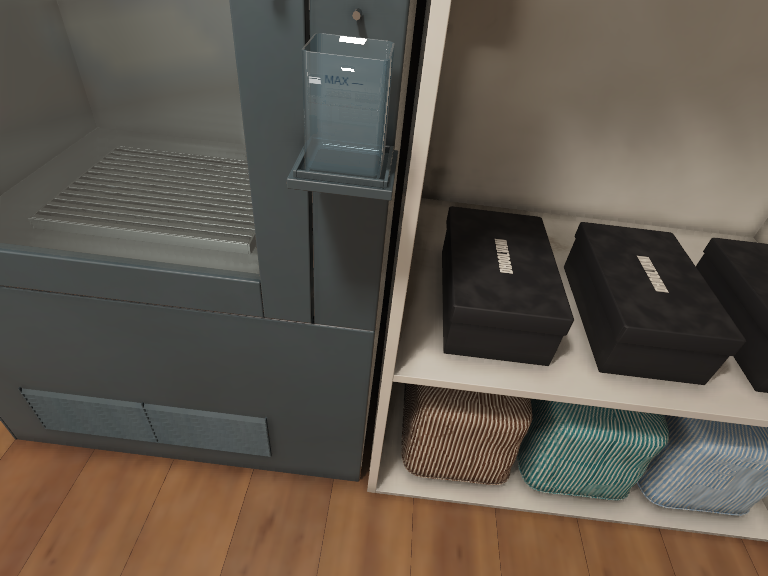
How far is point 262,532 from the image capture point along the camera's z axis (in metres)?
0.986

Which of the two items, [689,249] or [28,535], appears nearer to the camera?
[28,535]

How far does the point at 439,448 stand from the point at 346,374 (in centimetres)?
31.6

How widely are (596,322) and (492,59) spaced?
0.604 m

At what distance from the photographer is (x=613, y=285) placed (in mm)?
845

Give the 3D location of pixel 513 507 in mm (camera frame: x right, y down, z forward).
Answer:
(292, 494, 1062)

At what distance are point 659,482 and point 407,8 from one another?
1090 mm

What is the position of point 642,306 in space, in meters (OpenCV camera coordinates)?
(0.443, 0.032, 0.807)

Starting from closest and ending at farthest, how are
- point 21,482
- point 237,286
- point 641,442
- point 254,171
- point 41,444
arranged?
point 254,171 < point 237,286 < point 641,442 < point 21,482 < point 41,444

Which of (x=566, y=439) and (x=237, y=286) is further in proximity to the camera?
(x=566, y=439)

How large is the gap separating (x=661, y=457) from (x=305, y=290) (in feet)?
2.897

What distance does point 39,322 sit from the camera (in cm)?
81.7

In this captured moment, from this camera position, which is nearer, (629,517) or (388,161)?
(388,161)

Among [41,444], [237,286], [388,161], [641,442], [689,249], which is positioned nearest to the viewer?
[388,161]

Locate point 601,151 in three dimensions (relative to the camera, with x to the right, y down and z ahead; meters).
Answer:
(0.526, -0.330, 1.140)

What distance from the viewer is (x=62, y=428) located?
3.397ft

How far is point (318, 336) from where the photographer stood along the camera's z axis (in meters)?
0.780

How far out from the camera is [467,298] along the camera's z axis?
30.86 inches

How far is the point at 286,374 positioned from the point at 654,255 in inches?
29.43

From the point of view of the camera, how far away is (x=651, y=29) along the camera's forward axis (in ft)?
3.174

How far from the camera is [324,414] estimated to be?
3.027 feet

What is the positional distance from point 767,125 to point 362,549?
50.93 inches

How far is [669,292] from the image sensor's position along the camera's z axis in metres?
0.844
